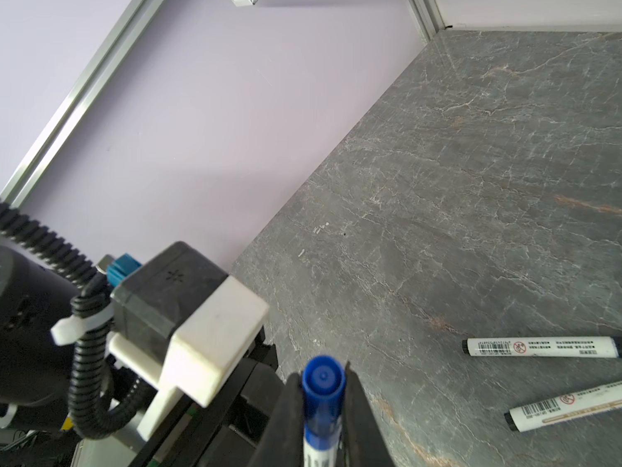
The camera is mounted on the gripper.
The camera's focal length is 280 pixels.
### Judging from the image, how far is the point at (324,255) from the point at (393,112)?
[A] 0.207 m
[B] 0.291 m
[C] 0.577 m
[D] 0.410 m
[B]

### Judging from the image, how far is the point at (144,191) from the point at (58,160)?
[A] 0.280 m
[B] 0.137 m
[B]

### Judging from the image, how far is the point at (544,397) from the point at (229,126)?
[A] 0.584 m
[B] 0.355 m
[A]

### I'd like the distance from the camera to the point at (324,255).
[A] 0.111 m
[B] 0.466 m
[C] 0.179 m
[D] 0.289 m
[B]

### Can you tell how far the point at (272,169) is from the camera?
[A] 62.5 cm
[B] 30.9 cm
[A]

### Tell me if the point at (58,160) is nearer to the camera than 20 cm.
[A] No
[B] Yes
[A]

